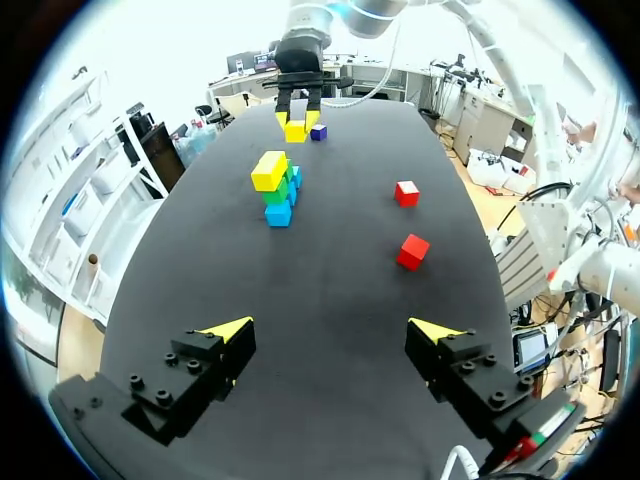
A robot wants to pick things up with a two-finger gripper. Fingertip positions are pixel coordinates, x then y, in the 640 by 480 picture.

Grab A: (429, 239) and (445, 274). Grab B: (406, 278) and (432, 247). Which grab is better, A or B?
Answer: B

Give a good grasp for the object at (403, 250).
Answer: [[395, 246], [427, 265]]

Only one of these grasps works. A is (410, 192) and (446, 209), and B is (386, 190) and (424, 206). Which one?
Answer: B

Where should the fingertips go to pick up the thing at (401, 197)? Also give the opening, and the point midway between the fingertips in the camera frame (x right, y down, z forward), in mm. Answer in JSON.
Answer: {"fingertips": [[388, 191], [422, 202]], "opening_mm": 62, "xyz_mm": [129, -81, 336]}

